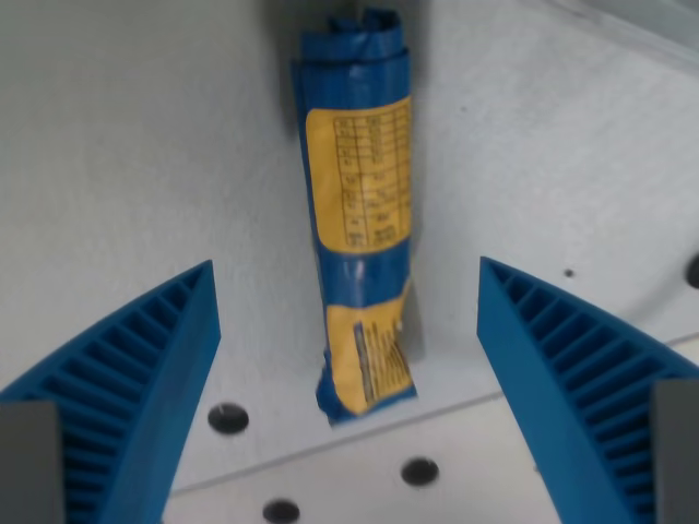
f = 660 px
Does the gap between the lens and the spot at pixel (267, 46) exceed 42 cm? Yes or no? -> No.
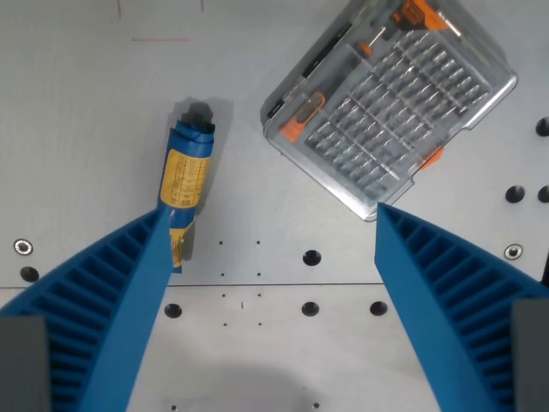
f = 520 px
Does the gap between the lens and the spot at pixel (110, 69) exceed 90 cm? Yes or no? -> No.
